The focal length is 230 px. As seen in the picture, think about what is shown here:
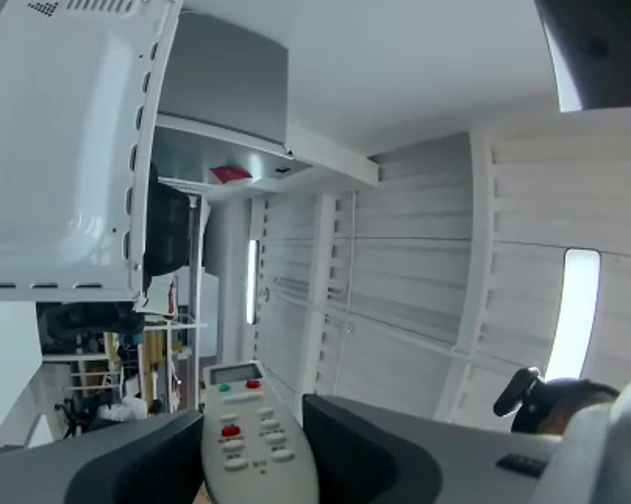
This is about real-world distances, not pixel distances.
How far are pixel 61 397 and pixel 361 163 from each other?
13.243 feet

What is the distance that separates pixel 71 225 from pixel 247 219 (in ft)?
12.73

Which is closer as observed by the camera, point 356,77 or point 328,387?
point 356,77

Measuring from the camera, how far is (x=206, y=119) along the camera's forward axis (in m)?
0.66

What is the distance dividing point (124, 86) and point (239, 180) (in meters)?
0.91

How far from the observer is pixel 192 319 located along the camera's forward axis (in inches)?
124.54

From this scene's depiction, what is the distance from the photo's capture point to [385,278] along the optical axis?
214.1 cm

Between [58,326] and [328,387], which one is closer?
[58,326]

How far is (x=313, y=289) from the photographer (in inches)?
101.17

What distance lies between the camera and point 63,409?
4.003 ft

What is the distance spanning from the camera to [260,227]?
377.1 cm

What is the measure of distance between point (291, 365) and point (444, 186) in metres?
2.74

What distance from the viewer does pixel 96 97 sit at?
0.447 feet

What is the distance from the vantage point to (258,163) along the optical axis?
89.4 cm

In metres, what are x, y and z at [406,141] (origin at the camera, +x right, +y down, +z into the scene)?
(0.696, -0.819, 1.720)

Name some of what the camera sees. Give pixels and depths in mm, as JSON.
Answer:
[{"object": "remote control", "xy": [256, 476], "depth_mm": 55}]

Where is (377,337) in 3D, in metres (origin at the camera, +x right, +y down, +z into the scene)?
(0.602, 0.786, 2.150)

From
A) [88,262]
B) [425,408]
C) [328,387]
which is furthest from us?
[328,387]
